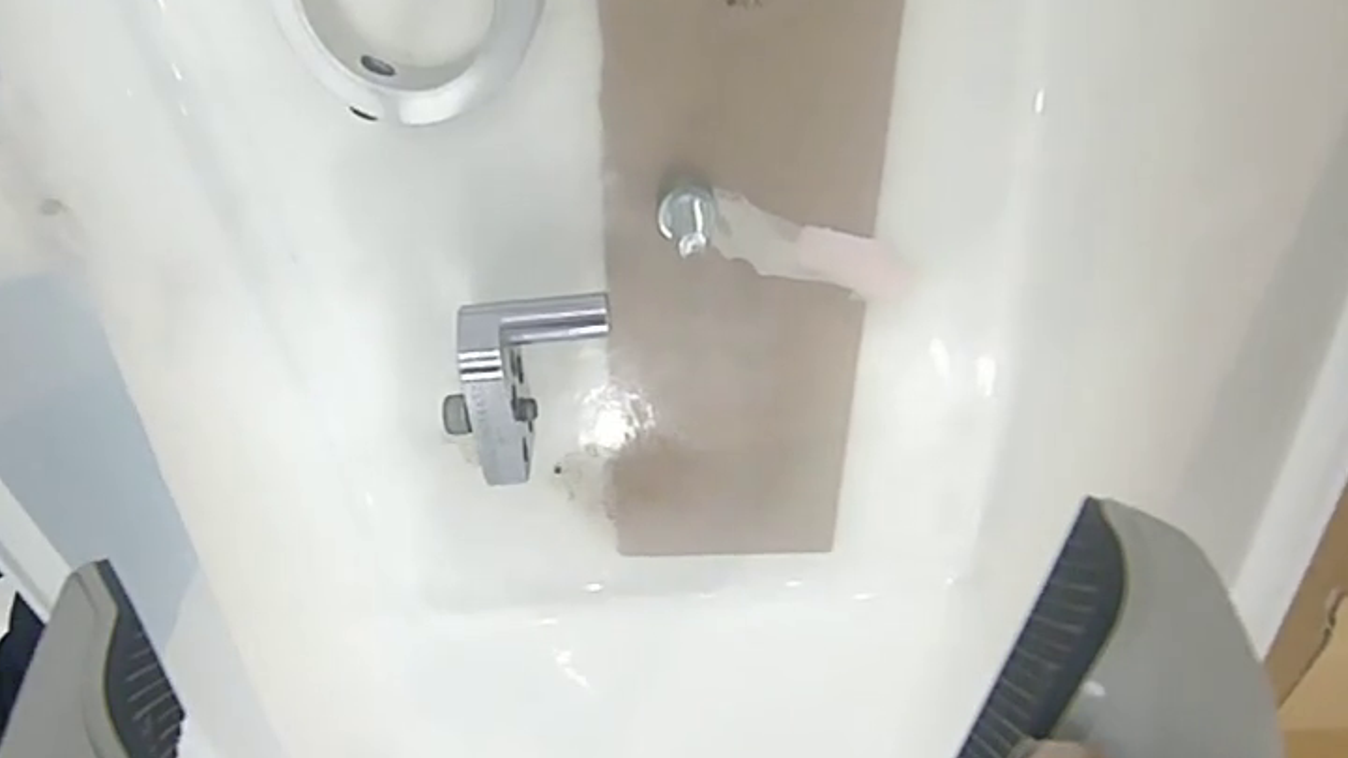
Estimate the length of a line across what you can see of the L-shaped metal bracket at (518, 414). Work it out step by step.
Real size ~ 5.0 cm
Endpoints: (508, 486), (535, 299)
Size in pixels = sqrt((535 - 508)**2 + (486 - 299)**2) = 189 px
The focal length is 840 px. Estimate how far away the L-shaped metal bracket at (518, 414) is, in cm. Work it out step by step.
Distance from the camera = focal length * real size / size in pixels = 840 * 5.0 / 189 = 22.2 cm
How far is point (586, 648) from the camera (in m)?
0.293
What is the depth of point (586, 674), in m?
0.303
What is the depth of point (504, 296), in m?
0.208
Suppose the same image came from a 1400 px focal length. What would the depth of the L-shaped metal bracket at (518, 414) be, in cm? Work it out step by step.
Distance from the camera = focal length * real size / size in pixels = 1400 * 5.0 / 189 = 37.0 cm
